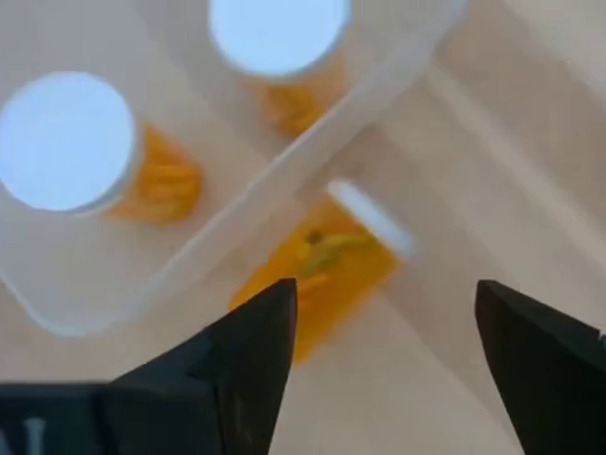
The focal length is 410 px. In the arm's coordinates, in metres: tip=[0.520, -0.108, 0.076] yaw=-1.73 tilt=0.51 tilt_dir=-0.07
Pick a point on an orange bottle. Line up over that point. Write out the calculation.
Orange bottle: pixel (317, 267)
Going straight down, the gripper lands at: (377, 293)
Offset right in the picture ≈ -0.024 m
Offset up in the picture ≈ 0.010 m
Picture right, in the arm's axes = (cos(yaw), sin(yaw)) = (cos(-1.73), sin(-1.73)) = (-0.159, -0.987)
Picture up, in the arm's axes = (-sin(yaw), cos(yaw)) = (0.987, -0.159)
Move = offset right × picture right + offset up × picture up = -0.024 × (-0.159, -0.987) + 0.010 × (0.987, -0.159) = (0.014, 0.022) m
Target = tip + move = (0.520, -0.108) + (0.014, 0.022) = (0.534, -0.086) m
Distance to move = √(0.014² + 0.022²) = 0.026 m
Lined up before the move (within 0.02 m)? 0.026 ≥ 0.02, so no
